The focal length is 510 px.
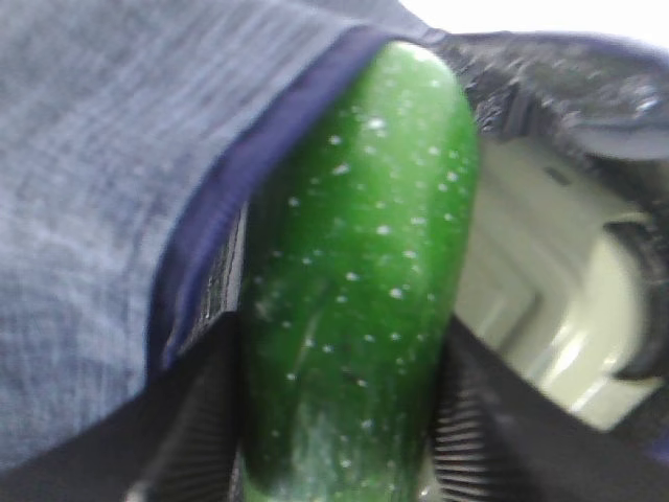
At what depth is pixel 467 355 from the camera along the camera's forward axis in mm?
92

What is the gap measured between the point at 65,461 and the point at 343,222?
0.05m

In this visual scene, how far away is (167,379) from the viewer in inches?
3.42

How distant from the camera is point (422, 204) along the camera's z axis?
0.09 meters

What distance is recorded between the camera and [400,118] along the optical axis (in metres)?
0.09

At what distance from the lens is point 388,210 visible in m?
0.09

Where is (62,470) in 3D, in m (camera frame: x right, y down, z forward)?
(-0.033, 0.028, 0.061)

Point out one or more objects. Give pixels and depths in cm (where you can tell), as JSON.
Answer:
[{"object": "long dark green cucumber", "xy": [355, 282], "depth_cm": 8.4}, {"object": "lunch box", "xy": [544, 314]}]

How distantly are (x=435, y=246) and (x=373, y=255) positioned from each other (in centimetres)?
1.1

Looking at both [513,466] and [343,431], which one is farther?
[343,431]

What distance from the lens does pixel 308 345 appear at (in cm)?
8.6

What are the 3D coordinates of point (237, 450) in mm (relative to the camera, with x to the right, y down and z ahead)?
(-19, 41, 97)

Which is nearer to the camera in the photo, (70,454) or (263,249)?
(70,454)

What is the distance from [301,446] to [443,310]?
3.4cm

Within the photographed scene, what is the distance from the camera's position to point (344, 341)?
3.37 inches

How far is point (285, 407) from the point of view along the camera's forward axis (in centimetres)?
8.8
